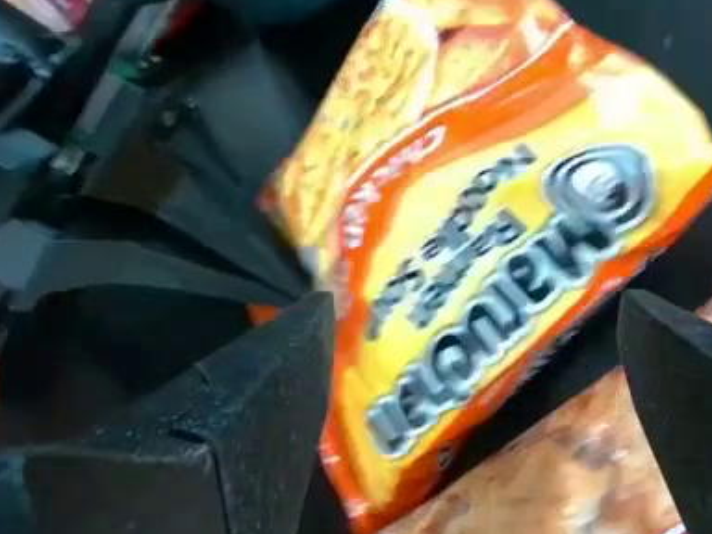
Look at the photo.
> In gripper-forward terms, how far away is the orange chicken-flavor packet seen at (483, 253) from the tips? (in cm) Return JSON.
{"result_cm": 4.0}
